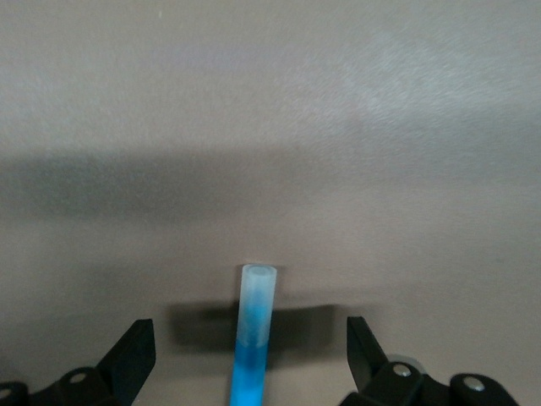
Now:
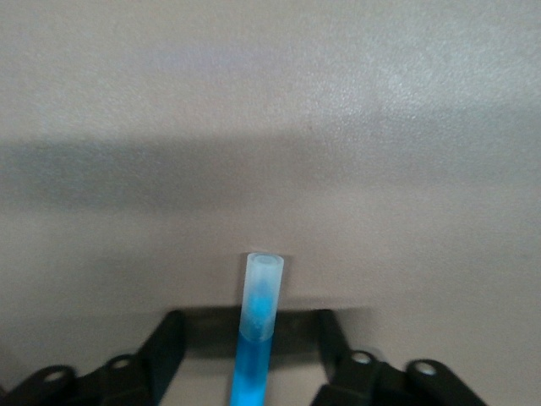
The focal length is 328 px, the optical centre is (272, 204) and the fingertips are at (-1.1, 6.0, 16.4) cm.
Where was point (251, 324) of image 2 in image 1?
[247, 331]
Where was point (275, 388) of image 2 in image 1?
[272, 388]
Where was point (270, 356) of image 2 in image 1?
[266, 358]
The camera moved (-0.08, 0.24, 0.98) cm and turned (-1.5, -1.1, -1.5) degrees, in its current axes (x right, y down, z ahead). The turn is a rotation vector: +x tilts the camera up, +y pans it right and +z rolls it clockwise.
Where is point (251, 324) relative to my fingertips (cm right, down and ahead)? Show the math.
Match in image 1: (247, 331)
Lens distortion: small
With the camera's turn undone = (247, 331) rotated by (1.5, 1.1, 1.5) degrees = (250, 320)
Shift in y = 320 - 324 = -4 px, too small to triangulate
Depth by eye ~ 13.5 cm
Right of the camera = (x - centre x) * depth / focal length = (251 - 272) * 13.5 / 328 = -0.9 cm
Down from the camera = (y - centre y) * depth / focal length = (324 - 204) * 13.5 / 328 = 4.9 cm
From the fingertips = (right, down, depth) - fingertips = (-0.9, 4.9, 13.5) - (-1.1, 6.0, 16.4) = (0.2, -1.1, -2.9) cm
Would the fingertips close on that exact spot? maybe
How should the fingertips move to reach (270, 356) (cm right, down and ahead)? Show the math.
Match in image 1: (266, 358)
Lens distortion: small
With the camera's turn undone = (266, 358) rotated by (1.5, 1.1, 1.5) degrees = (268, 347)
Shift in y = 347 - 356 = -9 px, too small to triangulate
Depth by eye ~ 14.7 cm
Right of the camera = (x - centre x) * depth / focal length = (270 - 272) * 14.7 / 328 = -0.1 cm
Down from the camera = (y - centre y) * depth / focal length = (356 - 204) * 14.7 / 328 = 6.8 cm
From the fingertips = (right, down, depth) - fingertips = (-0.1, 6.8, 14.7) - (-1.1, 6.0, 16.4) = (1.0, 0.8, -1.7) cm
Would the fingertips close on that exact spot? yes
